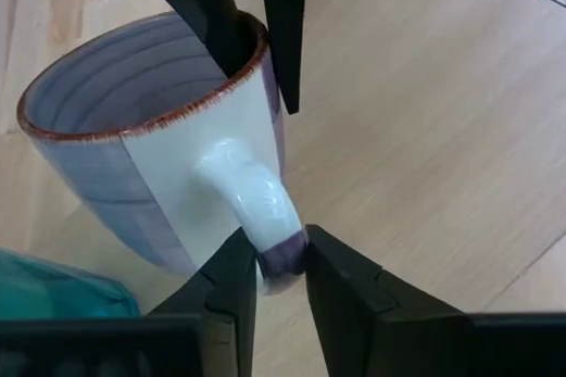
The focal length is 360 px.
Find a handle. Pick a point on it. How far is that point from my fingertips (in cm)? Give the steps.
Where the fingertips would meet: at (287, 240), depth ≈ 10.9 cm
Handle: at (239, 176), depth ≈ 9.6 cm
Forward = object depth − fingertip depth = 9.6 − 10.9 = -1.3 cm
Right of the fingertips ≈ -1.4 cm
Down from the fingertips ≈ -2.0 cm
Total distance = √(forward² + right² + down²) = √((-1.3)² + (-1.4)² + (-2.0)²) = 2.8 cm
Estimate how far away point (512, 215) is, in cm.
18.1
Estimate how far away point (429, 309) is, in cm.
6.1
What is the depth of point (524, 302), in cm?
19.6
